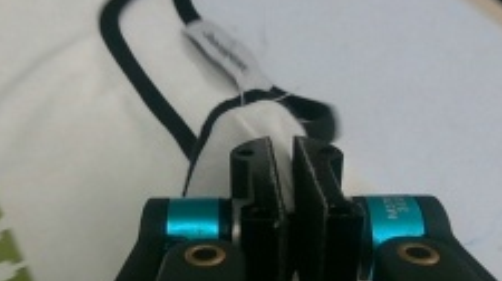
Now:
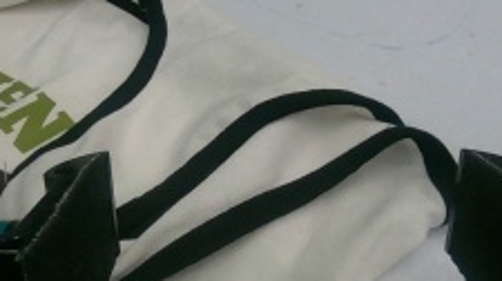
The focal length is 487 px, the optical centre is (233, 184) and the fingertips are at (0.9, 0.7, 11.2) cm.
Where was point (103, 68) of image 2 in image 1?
[78, 167]
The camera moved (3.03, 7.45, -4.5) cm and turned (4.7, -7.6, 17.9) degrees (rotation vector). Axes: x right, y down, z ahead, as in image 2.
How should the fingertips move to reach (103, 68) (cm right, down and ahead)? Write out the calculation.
Match in image 1: (78, 167)
Lens distortion: small
Corrected for the turn = (78, 167) rotated by (-4.7, 7.6, -17.9) degrees = (153, 244)
Parallax in y = 244 - 68 = 176 px
Pixels from centre = 244 - 184 = 60 px
Depth = (focal length · move down - pixels from centre · move ahead) / parallax = (487 · 7.45 - 60 · (-4.5)) / 176 = (3628.15 - (-270)) / 176 = 3898.15 / 176 = 22.1 cm
Right of the camera = (x - centre x) · depth / focal length = (103 - 233) · 22.1 / 487 = -5.9 cm
Down from the camera = (y - centre y) · depth / focal length = (68 - 184) · 22.1 / 487 = -5.3 cm
Offset = (right, down, depth) - fingertips = (-5.9, -5.3, 22.1) - (0.9, 0.7, 11.2) = (-6.8, -6.0, 10.9) cm
Would the fingertips close on that exact spot? no
